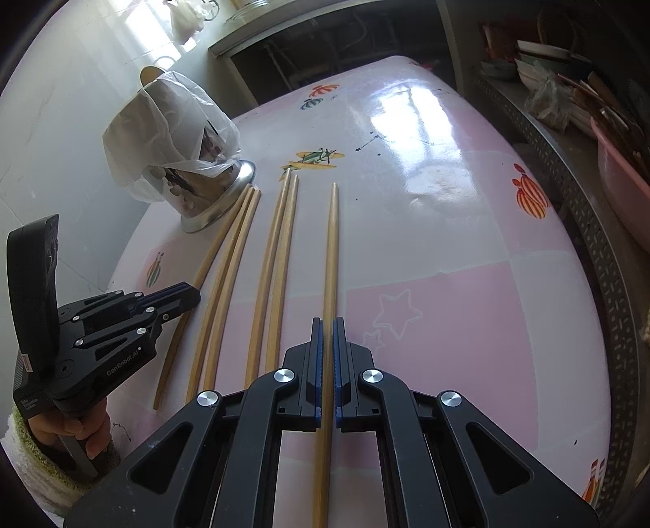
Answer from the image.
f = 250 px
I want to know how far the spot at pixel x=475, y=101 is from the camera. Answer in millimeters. 632 mm
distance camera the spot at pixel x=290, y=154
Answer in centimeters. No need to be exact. 26 cm
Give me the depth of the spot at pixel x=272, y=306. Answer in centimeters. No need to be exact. 15 cm
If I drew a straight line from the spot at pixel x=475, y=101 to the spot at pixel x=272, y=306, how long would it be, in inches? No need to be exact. 38 in
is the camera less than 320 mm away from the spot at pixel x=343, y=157 Yes
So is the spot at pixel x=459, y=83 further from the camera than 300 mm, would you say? Yes
